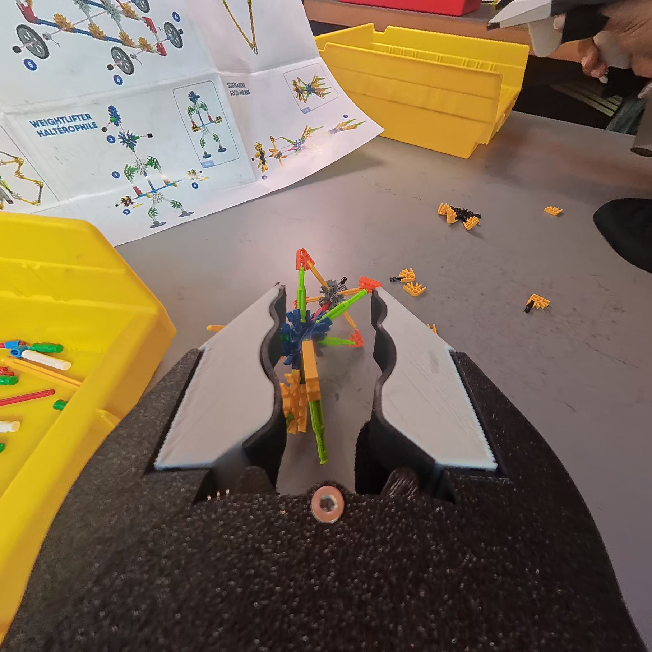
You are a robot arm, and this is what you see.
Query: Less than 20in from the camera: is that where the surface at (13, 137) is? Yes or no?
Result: Yes
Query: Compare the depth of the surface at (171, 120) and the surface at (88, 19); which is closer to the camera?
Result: surface at (88, 19)
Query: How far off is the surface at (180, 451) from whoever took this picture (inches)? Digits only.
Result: 2.6
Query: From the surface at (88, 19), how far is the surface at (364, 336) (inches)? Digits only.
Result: 13.3
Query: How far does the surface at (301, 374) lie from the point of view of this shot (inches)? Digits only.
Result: 6.5
